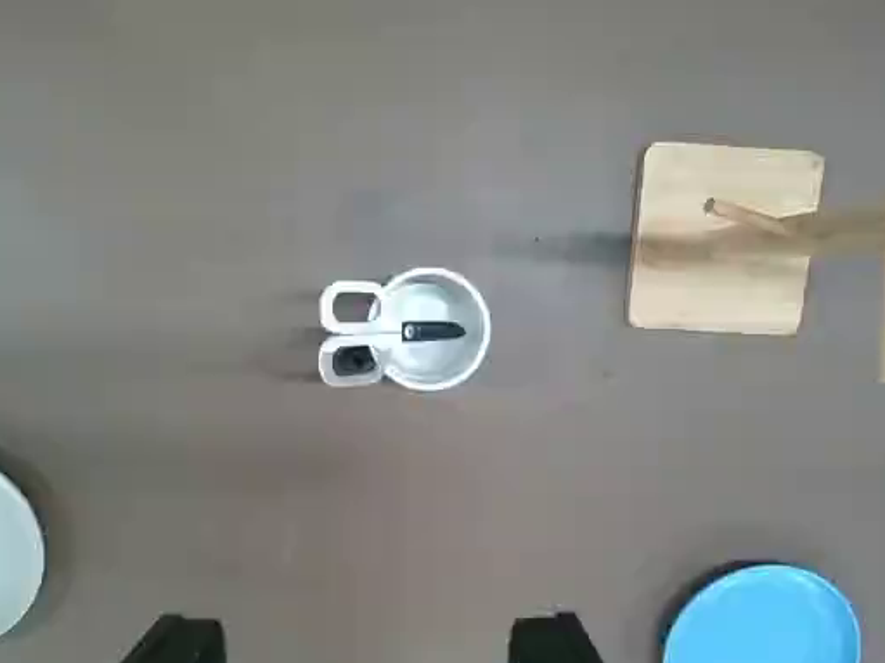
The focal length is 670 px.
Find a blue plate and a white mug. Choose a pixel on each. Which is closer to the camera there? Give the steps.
Blue plate: pixel (761, 656), depth ≈ 67.0 cm
White mug: pixel (421, 293), depth ≈ 57.8 cm
Depths: 57.8 < 67.0
Answer: white mug
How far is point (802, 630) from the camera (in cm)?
66.3
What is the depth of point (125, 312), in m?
0.594
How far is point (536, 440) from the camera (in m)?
0.628
